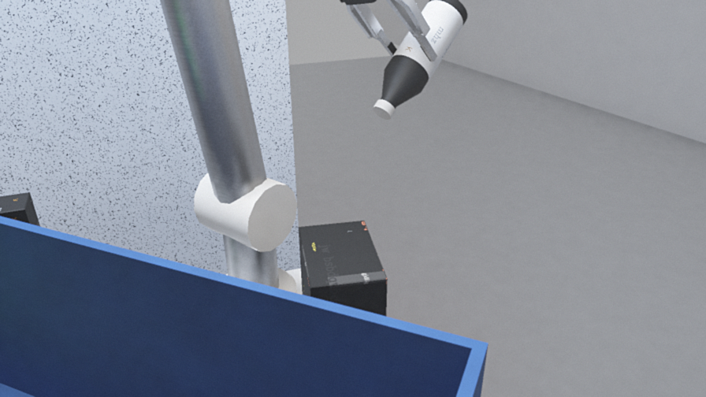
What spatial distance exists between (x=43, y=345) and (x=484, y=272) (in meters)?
1.968

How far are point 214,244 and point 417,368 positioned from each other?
0.691 m

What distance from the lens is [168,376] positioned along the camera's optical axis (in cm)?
48.7

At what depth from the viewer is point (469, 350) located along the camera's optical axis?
35.0 centimetres

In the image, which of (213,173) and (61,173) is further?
(61,173)

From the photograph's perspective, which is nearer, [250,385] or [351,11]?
[250,385]

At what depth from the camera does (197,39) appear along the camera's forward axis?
511mm

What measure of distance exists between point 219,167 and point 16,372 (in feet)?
0.960

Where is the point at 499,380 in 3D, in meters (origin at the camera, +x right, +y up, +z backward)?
(0.461, -0.570, -1.822)

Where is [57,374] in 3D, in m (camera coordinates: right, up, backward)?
(-0.283, -0.169, -0.558)

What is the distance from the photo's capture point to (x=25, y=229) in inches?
18.54

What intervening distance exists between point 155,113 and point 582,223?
2247mm

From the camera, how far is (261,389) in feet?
1.463

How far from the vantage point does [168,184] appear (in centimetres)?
92.9

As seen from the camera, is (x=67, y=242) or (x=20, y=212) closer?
(x=67, y=242)

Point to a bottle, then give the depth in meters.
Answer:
(414,61), 0.828 meters

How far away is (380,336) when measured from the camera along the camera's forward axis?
1.225 ft

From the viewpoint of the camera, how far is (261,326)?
41.3 cm
